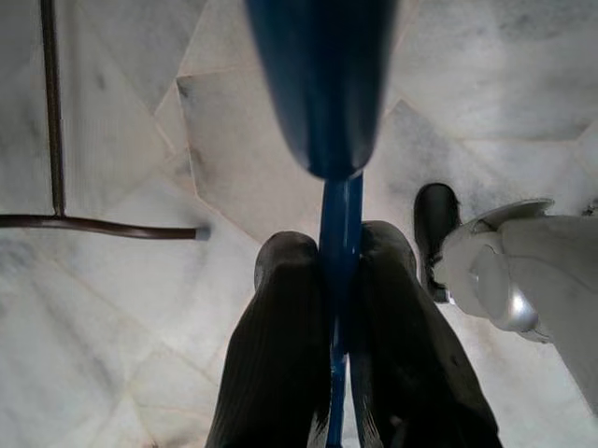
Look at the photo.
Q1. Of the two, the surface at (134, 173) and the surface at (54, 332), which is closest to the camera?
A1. surface at (134, 173)

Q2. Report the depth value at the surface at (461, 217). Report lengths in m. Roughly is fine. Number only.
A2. 0.61

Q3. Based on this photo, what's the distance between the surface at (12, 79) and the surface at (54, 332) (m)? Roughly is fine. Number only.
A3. 0.52

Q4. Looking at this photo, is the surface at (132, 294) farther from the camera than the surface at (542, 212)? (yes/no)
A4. Yes.

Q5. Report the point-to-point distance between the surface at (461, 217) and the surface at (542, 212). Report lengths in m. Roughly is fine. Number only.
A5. 0.29

